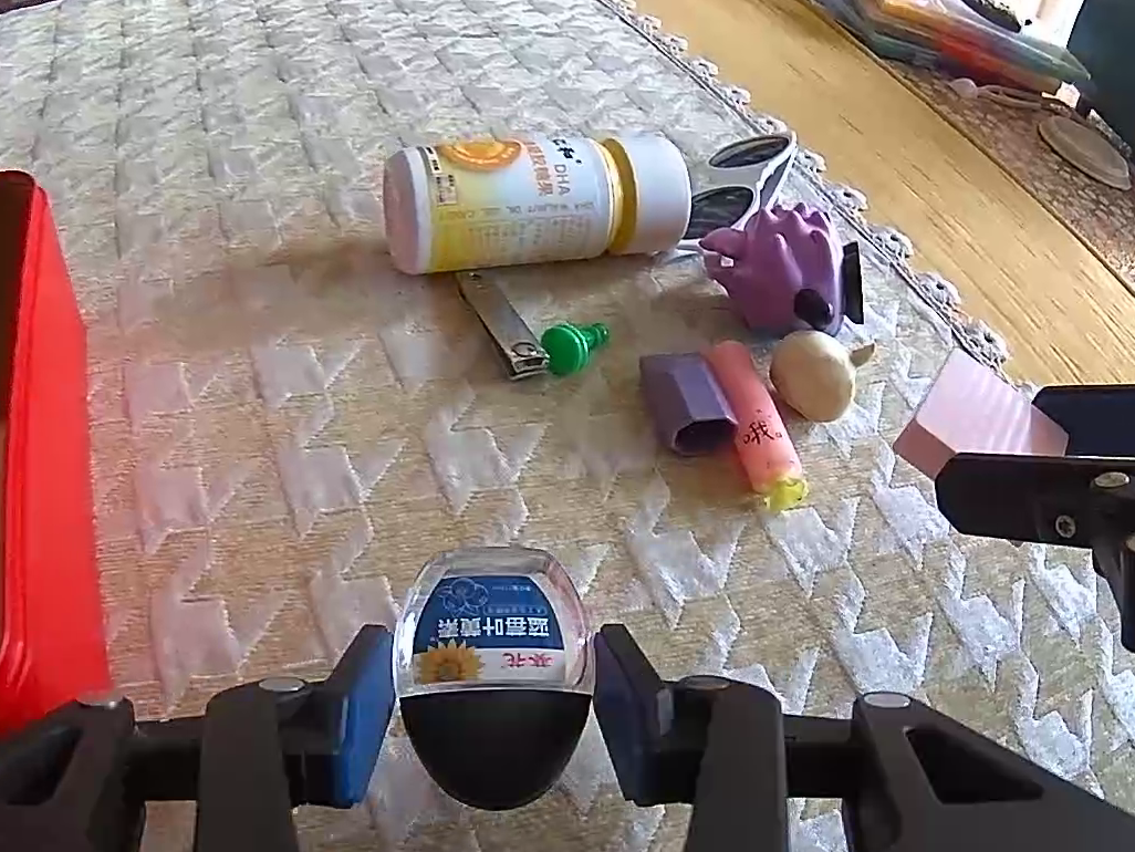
> Which is nearer to the camera, would you say: the purple hedgehog toy or the red tin box?
red tin box
> What distance is the pink tube seen at [757, 430] from the camera at? In metres, please. A rough figure will do. Just the number.
0.24
> How far off is the purple tube seen at [685, 403] from the purple hedgehog toy seen at [790, 265]? In metres, please. A rough figure will do. Just the number.
0.06
> Guess how far the white-and-yellow supplement bottle is from the lens. In metres, please. A rough figure will do. Just the number.
0.27
> How far away does the purple tube seen at [685, 403] sit from the point where this was shot? In metres, please. A rough figure will do. Just the number.
0.24
